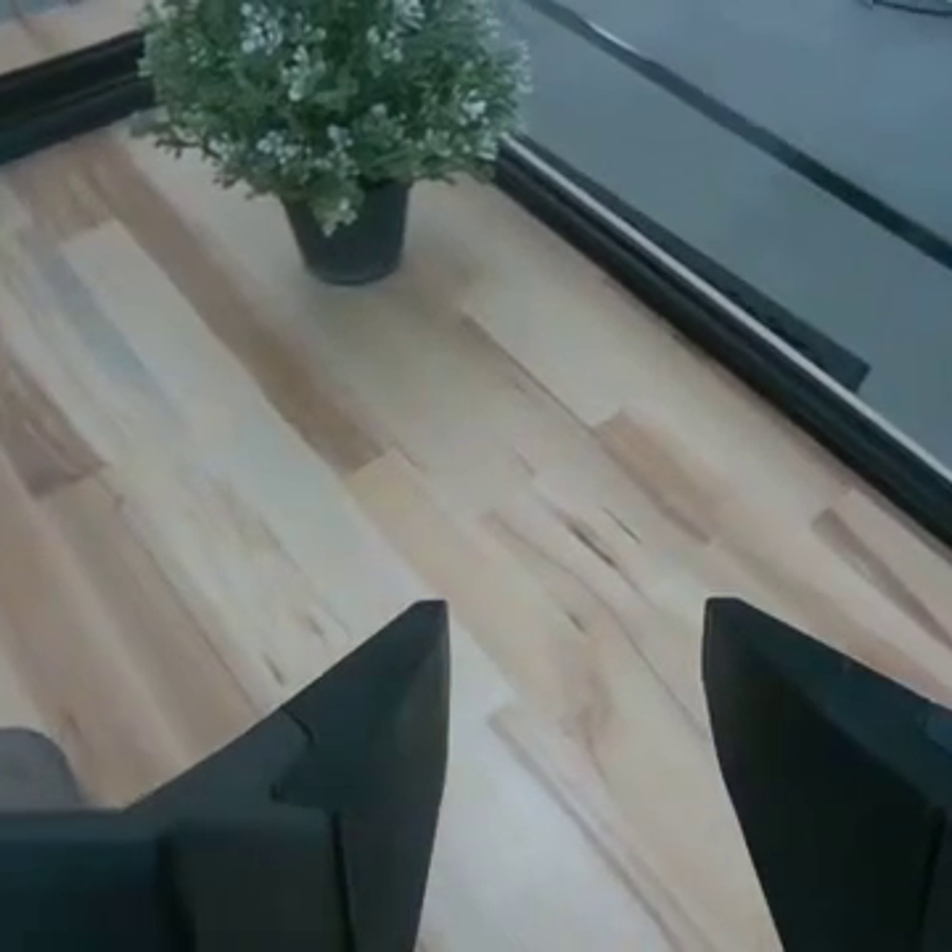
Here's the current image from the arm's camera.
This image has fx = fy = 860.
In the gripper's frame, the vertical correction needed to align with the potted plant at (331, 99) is 0.081 m up.
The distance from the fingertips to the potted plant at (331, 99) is 0.353 m.
